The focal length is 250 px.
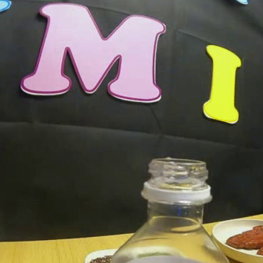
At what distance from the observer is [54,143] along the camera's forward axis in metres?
0.540

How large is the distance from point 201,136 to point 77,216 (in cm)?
43.4

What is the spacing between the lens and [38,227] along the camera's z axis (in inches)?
19.77

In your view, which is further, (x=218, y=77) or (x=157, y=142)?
(x=218, y=77)

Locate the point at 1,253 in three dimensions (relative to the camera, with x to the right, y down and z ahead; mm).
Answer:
(-209, 195, 305)

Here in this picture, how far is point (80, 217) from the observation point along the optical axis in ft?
1.798

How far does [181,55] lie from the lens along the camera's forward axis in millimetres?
715

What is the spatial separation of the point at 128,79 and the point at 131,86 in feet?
0.065

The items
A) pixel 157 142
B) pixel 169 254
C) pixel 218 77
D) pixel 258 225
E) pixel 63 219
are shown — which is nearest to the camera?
pixel 169 254

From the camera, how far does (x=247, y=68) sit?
85.3 centimetres

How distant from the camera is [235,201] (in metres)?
0.781

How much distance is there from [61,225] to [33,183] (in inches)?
5.15

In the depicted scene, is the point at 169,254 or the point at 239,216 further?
the point at 239,216

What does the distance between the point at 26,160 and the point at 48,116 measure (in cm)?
11.7

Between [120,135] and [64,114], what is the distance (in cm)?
14.9

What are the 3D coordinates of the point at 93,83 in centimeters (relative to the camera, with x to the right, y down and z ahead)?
(-9.0, -13.3, 59.0)

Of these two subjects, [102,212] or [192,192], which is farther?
[102,212]

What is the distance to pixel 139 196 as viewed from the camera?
618 millimetres

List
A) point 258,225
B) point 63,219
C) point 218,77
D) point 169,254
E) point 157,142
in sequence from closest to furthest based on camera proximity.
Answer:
point 169,254 → point 258,225 → point 63,219 → point 157,142 → point 218,77

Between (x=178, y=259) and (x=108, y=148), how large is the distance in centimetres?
51.2

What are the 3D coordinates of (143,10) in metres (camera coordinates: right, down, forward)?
(0.022, -0.423, 0.671)

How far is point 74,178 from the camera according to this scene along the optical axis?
0.553m

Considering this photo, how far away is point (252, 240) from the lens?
37.8 centimetres
